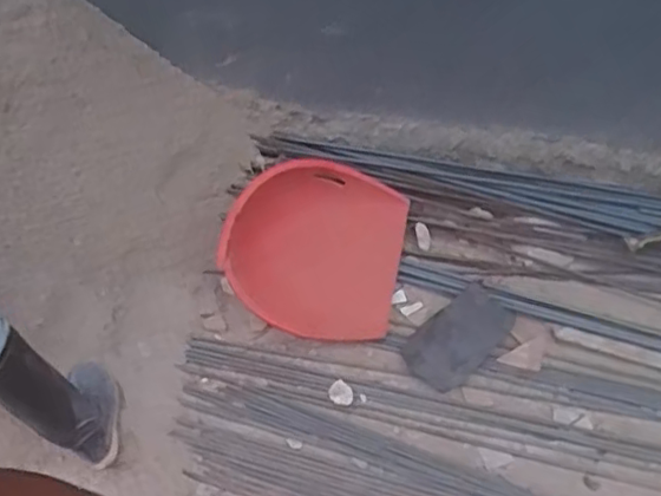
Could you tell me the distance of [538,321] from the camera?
5.696 ft

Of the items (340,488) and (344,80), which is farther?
(344,80)

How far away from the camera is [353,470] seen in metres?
1.56

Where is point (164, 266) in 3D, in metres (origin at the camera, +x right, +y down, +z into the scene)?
(-0.434, 0.048, 1.880)

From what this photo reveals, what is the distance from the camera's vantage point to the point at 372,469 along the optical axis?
1.56 m

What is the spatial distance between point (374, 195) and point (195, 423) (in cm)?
72.7

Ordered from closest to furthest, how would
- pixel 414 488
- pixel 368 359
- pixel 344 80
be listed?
pixel 414 488, pixel 368 359, pixel 344 80

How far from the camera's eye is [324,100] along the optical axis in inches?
77.99

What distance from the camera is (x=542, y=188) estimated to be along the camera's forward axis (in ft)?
6.28

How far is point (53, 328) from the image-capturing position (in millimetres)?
1689

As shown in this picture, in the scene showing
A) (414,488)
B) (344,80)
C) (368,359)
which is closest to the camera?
(414,488)

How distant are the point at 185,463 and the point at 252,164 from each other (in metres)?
0.82

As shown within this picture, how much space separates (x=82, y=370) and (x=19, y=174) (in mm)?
489

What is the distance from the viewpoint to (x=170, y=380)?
5.604ft

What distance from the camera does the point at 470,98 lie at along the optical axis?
190.3cm

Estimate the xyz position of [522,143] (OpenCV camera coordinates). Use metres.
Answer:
(0.508, -0.277, 1.918)

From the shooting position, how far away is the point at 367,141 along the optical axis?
201.4cm

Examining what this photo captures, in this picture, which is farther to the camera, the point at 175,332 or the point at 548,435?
the point at 175,332

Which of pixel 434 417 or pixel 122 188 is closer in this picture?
pixel 434 417

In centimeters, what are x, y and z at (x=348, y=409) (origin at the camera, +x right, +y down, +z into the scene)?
(4.2, 36.8, 164.5)

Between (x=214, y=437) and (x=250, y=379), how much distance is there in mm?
162

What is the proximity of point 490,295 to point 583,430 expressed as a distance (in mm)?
365

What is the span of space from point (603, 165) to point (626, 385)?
22.87 inches
